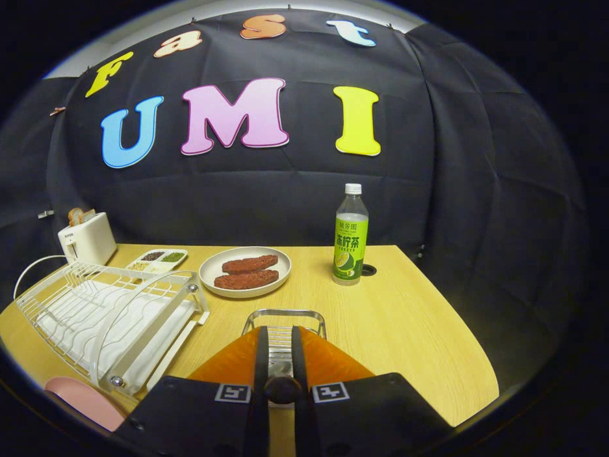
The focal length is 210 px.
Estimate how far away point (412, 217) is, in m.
0.698
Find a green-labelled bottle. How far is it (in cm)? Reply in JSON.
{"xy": [349, 240], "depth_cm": 36.5}
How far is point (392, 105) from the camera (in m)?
0.532
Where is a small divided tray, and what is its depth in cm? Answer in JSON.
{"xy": [156, 259], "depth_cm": 52.1}
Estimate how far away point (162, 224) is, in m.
0.666
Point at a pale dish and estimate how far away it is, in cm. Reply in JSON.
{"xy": [208, 270], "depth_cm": 46.3}
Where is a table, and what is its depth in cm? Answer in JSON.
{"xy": [413, 325], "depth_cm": 26.3}
